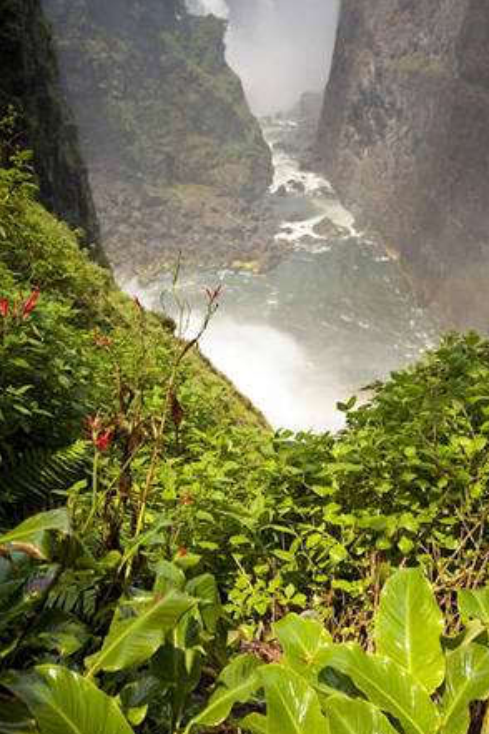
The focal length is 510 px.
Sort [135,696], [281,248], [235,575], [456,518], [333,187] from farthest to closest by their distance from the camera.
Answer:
[333,187]
[281,248]
[235,575]
[456,518]
[135,696]

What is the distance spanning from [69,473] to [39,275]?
3.78 m

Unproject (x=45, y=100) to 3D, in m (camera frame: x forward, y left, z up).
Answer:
(18.05, 7.24, 9.78)

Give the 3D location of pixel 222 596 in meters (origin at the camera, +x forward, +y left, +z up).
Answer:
(2.66, 0.11, -1.15)

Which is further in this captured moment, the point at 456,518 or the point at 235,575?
the point at 235,575

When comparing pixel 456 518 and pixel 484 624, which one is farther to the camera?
pixel 456 518

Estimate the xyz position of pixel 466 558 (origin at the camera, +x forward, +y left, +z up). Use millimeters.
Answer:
(2212, -951, -805)

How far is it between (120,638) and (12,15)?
1895cm

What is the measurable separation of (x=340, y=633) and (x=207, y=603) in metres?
0.93

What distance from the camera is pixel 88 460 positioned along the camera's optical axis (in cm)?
306

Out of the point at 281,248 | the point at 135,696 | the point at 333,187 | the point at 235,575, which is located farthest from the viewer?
the point at 333,187

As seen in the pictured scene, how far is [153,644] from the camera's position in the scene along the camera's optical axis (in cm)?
113

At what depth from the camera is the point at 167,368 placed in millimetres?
5734

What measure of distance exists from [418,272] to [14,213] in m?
50.4

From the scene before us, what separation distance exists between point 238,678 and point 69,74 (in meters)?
80.6

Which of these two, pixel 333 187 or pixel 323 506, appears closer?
pixel 323 506

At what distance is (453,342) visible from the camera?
10.6ft

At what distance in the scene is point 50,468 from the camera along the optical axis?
272cm

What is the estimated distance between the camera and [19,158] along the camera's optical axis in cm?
531

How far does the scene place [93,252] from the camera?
60.4 ft

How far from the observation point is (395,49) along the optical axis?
196 ft

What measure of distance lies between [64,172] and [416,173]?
1817 inches

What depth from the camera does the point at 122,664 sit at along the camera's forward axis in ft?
3.63
